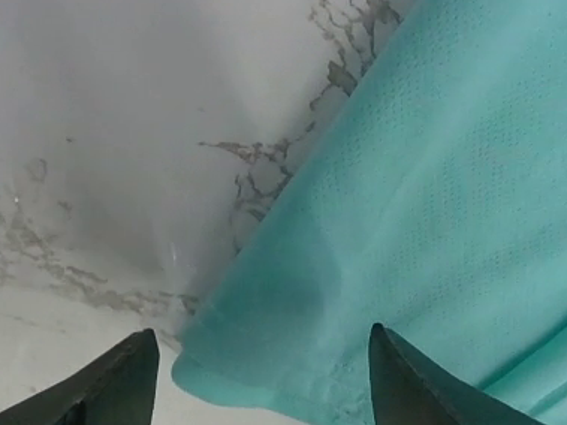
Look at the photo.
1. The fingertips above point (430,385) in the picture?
yes
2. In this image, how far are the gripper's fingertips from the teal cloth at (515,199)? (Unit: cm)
~8.0 cm
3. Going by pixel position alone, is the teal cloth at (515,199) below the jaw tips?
no
